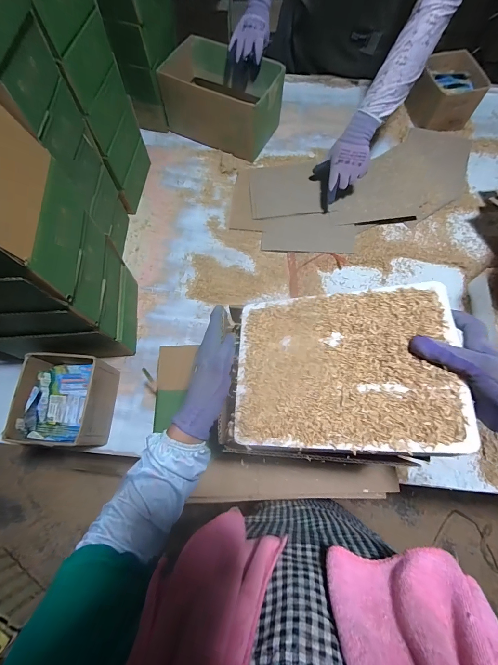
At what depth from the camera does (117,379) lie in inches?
27.17

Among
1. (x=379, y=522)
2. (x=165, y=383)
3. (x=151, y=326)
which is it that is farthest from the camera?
(x=379, y=522)

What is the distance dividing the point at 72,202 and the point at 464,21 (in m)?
2.372

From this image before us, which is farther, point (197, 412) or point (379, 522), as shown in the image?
point (379, 522)

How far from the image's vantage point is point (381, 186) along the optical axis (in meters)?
0.875

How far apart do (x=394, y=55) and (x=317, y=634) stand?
96.3 centimetres

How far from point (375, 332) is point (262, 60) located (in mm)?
890

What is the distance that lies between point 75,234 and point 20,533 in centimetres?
132.9

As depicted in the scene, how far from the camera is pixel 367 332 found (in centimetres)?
35.4

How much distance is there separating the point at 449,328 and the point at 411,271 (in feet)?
1.759

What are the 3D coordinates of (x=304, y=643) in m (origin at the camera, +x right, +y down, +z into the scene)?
(0.037, 0.211, 0.207)

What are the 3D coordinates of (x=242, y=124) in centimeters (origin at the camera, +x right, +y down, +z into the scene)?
(-1.9, -56.6, 86.2)

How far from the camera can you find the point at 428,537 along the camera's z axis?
4.077 feet

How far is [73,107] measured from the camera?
1.902ft

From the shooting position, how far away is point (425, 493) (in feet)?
4.212

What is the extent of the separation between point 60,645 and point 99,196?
2.379 feet

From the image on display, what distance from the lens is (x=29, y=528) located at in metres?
1.192

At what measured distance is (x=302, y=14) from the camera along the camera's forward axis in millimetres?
954

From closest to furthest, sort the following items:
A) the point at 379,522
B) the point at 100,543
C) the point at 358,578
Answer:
the point at 358,578 < the point at 100,543 < the point at 379,522

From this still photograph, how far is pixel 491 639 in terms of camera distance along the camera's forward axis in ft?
0.671

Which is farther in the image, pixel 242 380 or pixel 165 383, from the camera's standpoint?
pixel 165 383

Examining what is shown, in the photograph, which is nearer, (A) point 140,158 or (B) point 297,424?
(B) point 297,424

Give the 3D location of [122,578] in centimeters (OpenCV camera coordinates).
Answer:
(-13.0, 25.3, 31.4)
